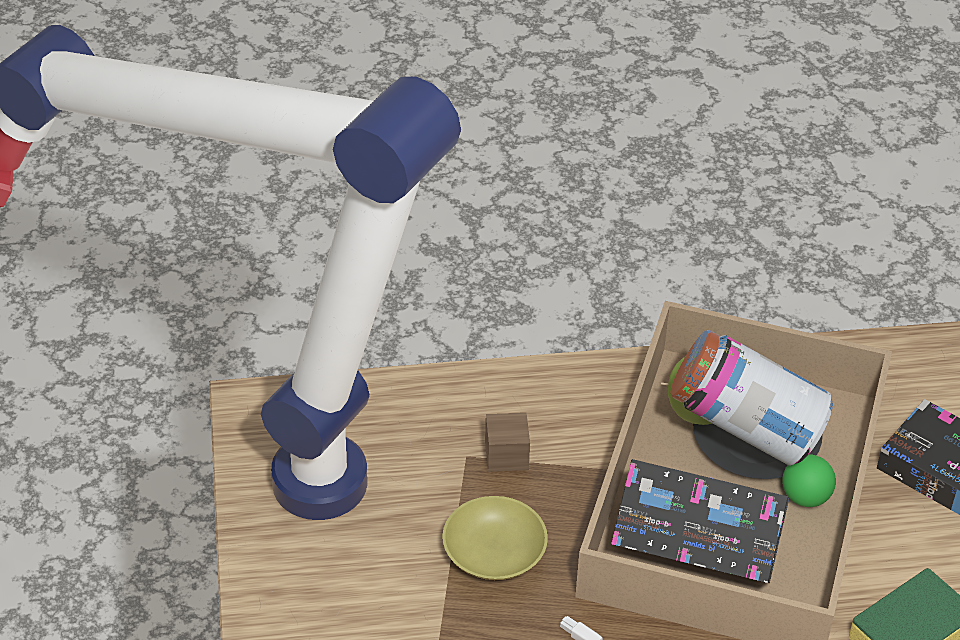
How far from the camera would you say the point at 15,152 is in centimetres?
216.2

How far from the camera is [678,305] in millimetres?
2280

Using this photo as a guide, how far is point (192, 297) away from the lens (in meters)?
3.635

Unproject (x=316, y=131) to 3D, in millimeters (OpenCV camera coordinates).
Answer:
(-145, -168, 1784)

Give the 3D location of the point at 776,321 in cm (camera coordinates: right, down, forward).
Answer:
(53.5, 0.3, 362.1)

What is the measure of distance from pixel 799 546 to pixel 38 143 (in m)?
2.240

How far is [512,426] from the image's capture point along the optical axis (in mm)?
2187

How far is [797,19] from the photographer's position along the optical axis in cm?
425.7

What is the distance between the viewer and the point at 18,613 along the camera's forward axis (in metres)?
3.136

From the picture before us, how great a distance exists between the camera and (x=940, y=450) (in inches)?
86.04

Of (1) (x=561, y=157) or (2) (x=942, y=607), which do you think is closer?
(2) (x=942, y=607)

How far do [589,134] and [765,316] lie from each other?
23.03 inches

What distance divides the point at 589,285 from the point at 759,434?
1586 millimetres

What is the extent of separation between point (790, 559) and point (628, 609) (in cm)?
18.7

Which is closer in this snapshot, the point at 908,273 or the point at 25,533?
the point at 25,533

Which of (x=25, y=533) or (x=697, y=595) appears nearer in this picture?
(x=697, y=595)

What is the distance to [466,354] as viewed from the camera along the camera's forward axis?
3548mm
